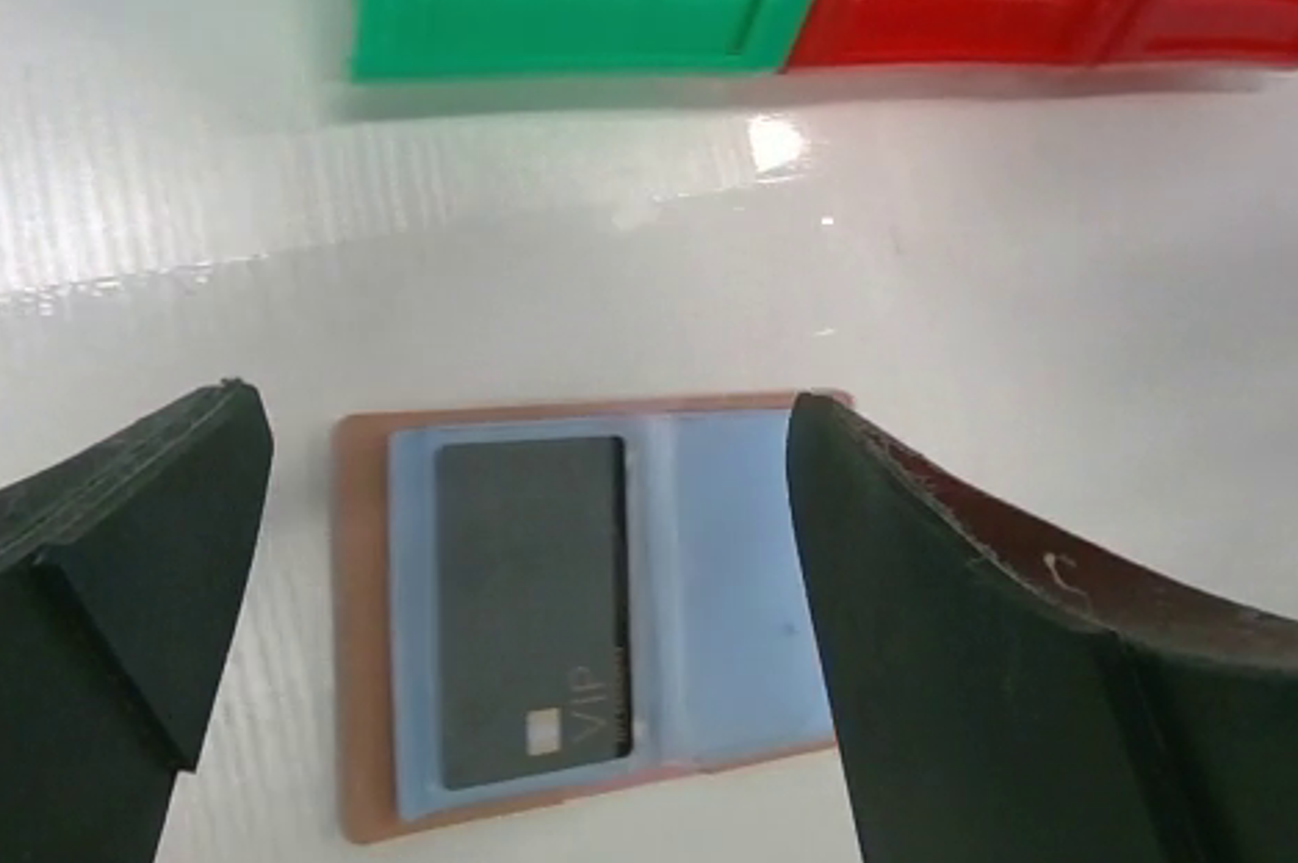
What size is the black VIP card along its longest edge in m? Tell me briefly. Estimated 0.086 m.
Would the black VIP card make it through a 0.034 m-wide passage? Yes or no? no
